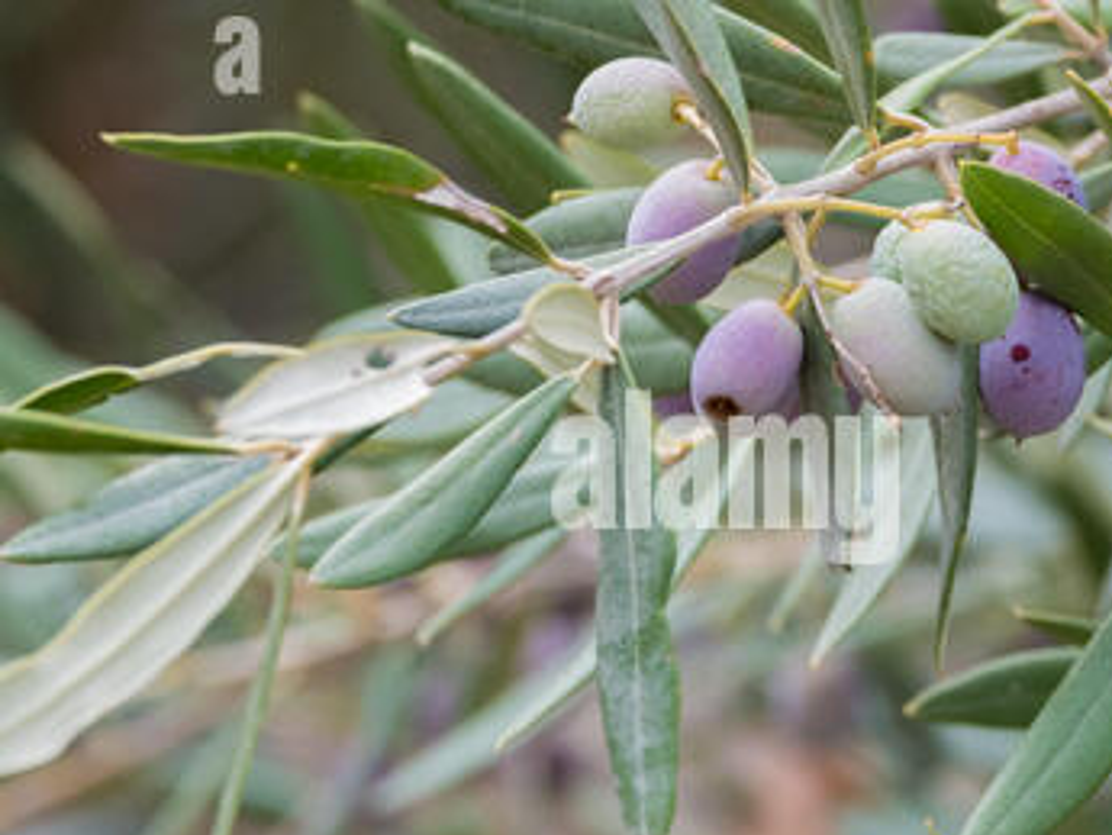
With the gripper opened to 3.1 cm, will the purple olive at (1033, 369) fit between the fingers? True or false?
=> true
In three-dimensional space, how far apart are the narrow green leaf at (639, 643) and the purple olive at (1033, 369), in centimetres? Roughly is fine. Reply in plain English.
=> The distance is about 6 cm.
